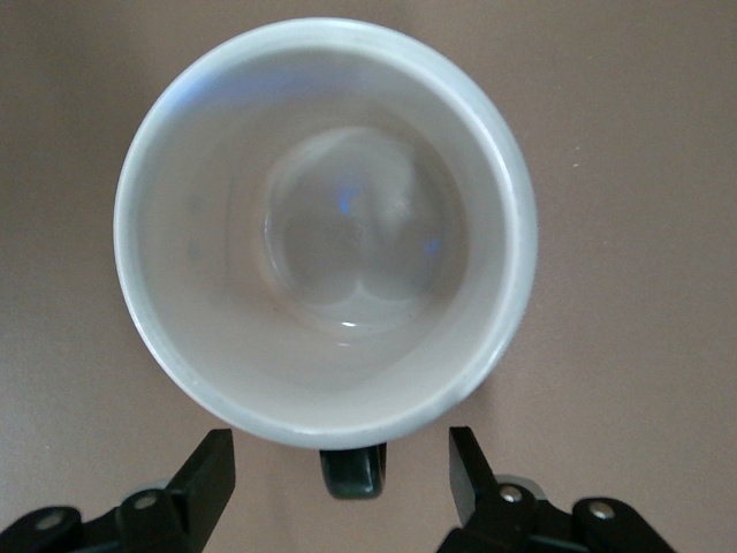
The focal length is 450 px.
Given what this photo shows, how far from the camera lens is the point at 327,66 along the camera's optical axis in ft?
0.383

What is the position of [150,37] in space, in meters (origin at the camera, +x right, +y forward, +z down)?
(-0.089, 0.178, -0.097)

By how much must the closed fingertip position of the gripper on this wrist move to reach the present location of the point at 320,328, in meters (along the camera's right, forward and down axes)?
(-0.010, 0.020, -0.039)

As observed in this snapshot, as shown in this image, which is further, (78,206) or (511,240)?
(78,206)

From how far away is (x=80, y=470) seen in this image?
0.665ft

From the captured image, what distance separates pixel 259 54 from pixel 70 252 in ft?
0.456

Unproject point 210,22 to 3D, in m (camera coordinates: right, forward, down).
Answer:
(-0.064, 0.176, -0.102)

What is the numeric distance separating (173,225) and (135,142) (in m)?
0.024

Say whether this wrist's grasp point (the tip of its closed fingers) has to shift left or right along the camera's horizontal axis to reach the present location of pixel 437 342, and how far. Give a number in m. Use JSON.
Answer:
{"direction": "right", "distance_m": 0.029}

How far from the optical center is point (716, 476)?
0.185 m

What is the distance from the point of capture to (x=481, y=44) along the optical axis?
6.72 inches

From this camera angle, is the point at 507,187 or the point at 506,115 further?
the point at 506,115

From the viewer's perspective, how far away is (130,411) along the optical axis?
0.198 m

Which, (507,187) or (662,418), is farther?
(662,418)

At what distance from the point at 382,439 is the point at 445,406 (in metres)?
0.016

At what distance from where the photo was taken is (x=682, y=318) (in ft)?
0.585

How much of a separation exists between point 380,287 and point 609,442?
11.7 centimetres

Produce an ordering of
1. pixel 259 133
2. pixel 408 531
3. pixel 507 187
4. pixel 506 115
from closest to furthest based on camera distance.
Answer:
1. pixel 507 187
2. pixel 259 133
3. pixel 506 115
4. pixel 408 531

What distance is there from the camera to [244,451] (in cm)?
19.6

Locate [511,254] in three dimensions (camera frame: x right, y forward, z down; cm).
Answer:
(3.1, 9.9, -0.5)

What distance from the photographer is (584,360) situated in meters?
0.183

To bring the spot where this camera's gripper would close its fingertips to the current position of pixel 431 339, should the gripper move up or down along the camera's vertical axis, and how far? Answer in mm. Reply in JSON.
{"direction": "up", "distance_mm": 42}

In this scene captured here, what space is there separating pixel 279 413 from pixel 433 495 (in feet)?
0.389

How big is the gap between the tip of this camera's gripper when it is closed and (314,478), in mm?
45

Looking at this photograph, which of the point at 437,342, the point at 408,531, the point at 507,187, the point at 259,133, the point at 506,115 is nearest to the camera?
the point at 507,187

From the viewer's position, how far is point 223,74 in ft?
0.357

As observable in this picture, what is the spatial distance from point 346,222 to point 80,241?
0.115 metres
